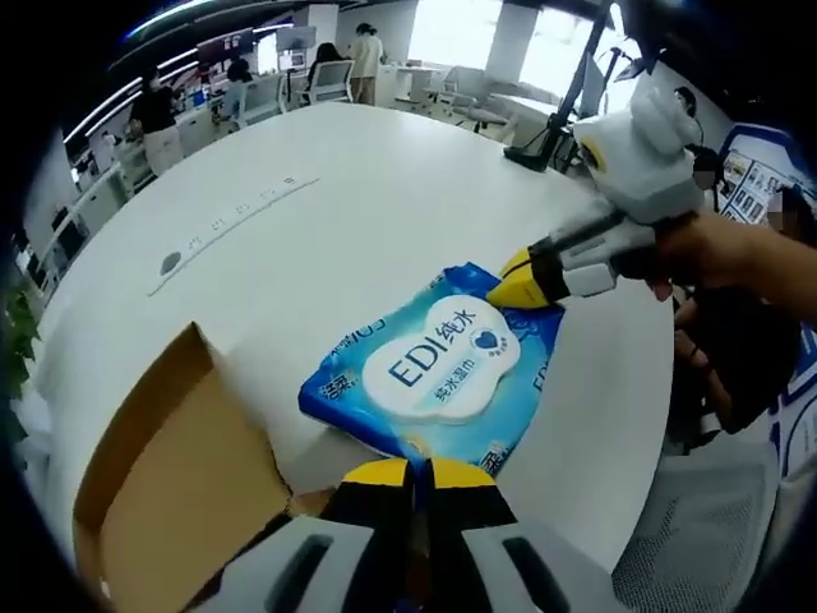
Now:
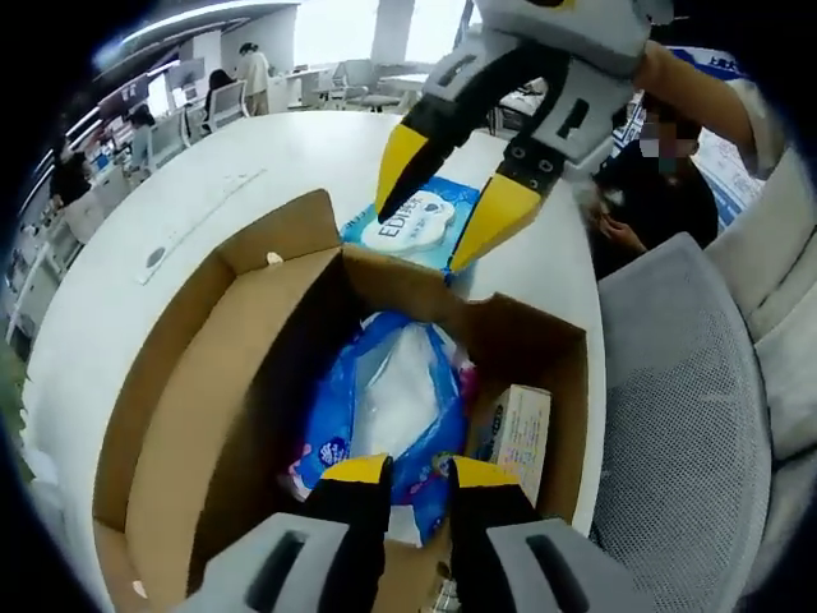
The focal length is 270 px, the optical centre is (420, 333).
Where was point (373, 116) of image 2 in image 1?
[473, 138]
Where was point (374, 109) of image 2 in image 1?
[479, 124]
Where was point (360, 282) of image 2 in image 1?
hidden
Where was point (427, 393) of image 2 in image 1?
out of view
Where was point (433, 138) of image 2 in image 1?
moved
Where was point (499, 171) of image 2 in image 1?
moved
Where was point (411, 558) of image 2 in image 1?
out of view
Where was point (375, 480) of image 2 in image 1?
on the gripper
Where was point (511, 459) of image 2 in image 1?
out of view
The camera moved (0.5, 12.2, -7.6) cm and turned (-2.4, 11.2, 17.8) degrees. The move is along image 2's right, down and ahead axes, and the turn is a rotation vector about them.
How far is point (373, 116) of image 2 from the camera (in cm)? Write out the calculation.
Match in image 1: (473, 138)
Lens distortion: too large to triangulate
Estimated depth ≈ 55.9 cm
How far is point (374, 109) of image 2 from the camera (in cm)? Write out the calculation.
Match in image 1: (479, 124)
Lens distortion: too large to triangulate
Estimated depth ≈ 191.8 cm
